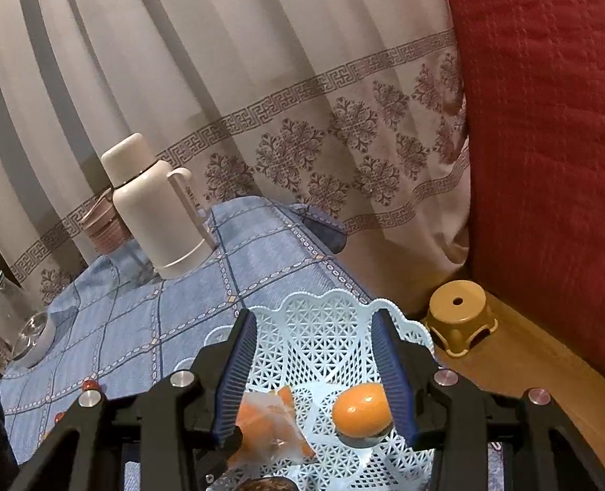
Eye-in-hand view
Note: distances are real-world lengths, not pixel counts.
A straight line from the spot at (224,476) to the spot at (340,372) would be 127 mm long.
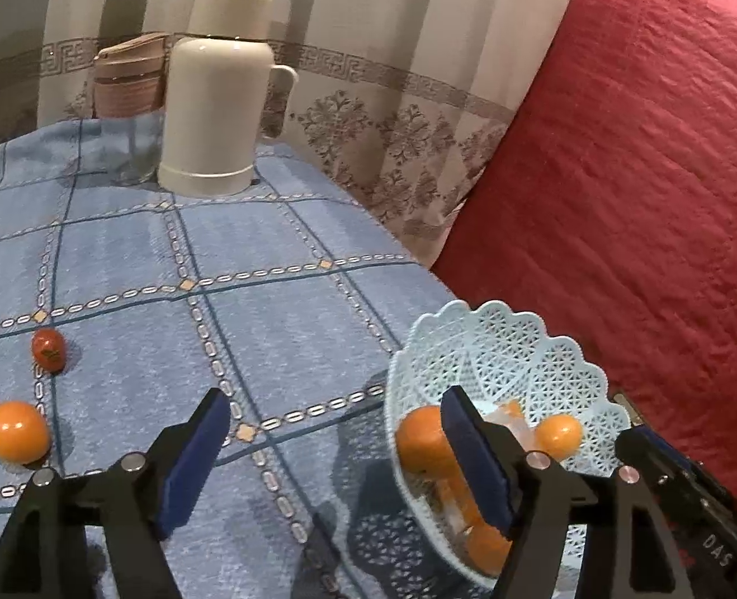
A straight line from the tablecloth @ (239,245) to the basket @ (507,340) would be 249 mm long.
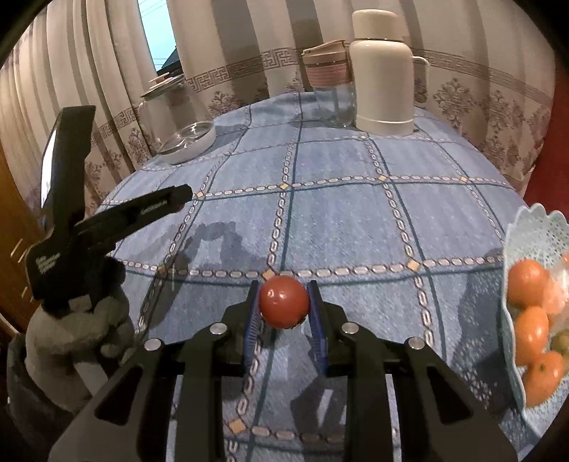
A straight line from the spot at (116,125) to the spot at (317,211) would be 742 mm long.
